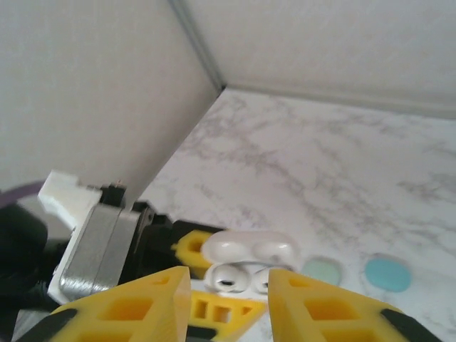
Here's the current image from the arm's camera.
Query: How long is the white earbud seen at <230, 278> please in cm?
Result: 2.3 cm.
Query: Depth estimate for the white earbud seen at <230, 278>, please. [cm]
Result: 17.1 cm.
